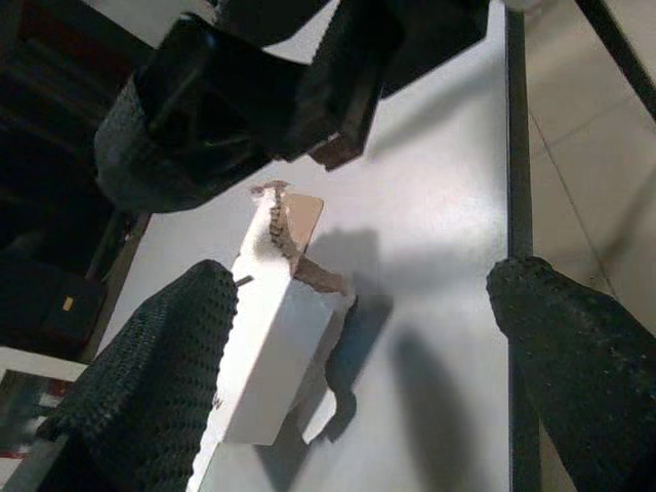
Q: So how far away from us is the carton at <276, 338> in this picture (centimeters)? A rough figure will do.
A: I'd say 16 centimeters.
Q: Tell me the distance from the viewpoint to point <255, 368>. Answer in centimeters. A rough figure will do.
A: About 16 centimeters.
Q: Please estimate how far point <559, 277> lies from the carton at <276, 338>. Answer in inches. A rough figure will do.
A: My estimate is 4 inches.
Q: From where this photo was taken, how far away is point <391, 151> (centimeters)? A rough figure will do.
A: The depth is 21 centimeters.
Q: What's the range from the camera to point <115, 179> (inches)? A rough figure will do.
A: Approximately 4 inches.
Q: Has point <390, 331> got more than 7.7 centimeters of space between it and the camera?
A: Yes.
